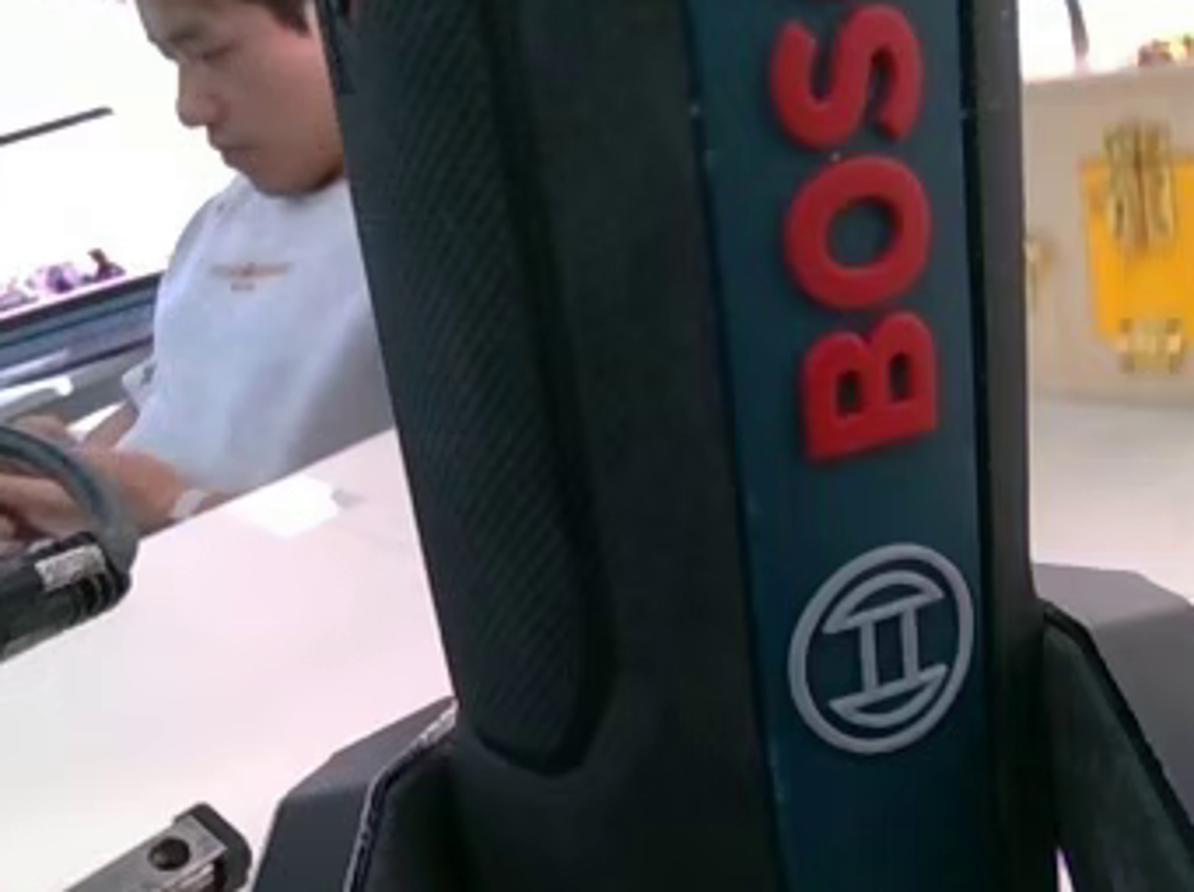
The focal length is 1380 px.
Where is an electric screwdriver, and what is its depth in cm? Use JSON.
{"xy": [681, 75], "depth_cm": 6.1}
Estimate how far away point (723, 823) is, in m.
0.074
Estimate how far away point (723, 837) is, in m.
0.074
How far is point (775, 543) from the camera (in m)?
0.068
